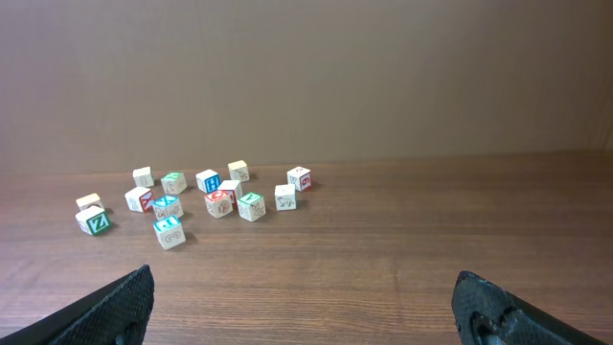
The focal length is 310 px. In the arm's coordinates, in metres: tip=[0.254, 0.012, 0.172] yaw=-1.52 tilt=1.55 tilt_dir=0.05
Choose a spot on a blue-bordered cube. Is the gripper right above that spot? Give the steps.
Blue-bordered cube: at (167, 205)
Spot straight below the gripper: below the image
Offset right in the image ≈ -0.219 m
Offset up in the image ≈ 0.324 m
Image right, in the arm's axes = (cos(yaw), sin(yaw)) = (cos(-1.52), sin(-1.52)) = (0.051, -0.999)
Image up, in the arm's axes = (-sin(yaw), cos(yaw)) = (0.999, 0.051)
Move = offset right × image right + offset up × image up = -0.219 × (0.051, -0.999) + 0.324 × (0.999, 0.051) = (0.313, 0.235) m
Goal = tip + move = (0.254, 0.012) + (0.313, 0.235) = (0.567, 0.247) m
Distance to move = √(0.313² + 0.235²) = 0.391 m
Lined up (within 0.02 m)? 0.391 ≥ 0.02, so no
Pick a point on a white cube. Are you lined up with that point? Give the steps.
White cube: at (169, 229)
Spot straight below the gripper: below the image
Offset right in the image ≈ -0.193 m
Offset up in the image ≈ 0.264 m
Image right, in the arm's axes = (cos(yaw), sin(yaw)) = (cos(-1.52), sin(-1.52)) = (0.051, -0.999)
Image up, in the arm's axes = (-sin(yaw), cos(yaw)) = (0.999, 0.051)
Move = offset right × image right + offset up × image up = -0.193 × (0.051, -0.999) + 0.264 × (0.999, 0.051) = (0.254, 0.206) m
Goal = tip + move = (0.254, 0.012) + (0.254, 0.206) = (0.508, 0.218) m
Distance to move = √(0.254² + 0.206²) = 0.327 m
Lined up (within 0.02 m)? 0.327 ≥ 0.02, so no
